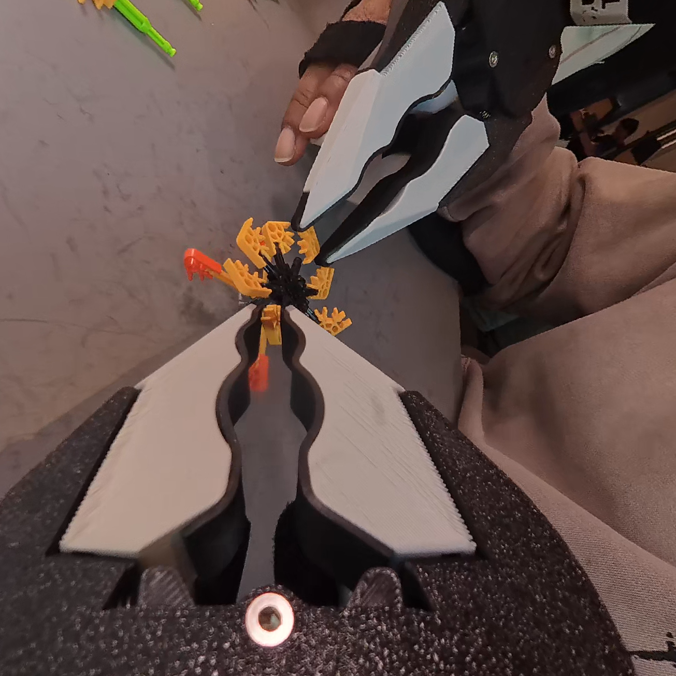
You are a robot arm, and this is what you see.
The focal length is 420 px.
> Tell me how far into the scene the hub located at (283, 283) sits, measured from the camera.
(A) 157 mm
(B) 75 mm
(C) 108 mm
(A)
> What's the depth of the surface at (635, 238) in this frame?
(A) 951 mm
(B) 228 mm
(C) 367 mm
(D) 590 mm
(C)
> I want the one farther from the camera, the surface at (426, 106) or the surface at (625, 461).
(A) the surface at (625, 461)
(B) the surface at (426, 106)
(A)
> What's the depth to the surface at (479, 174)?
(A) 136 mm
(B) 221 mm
(B)
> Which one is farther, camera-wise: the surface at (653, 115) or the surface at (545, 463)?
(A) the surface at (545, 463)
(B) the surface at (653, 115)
(B)
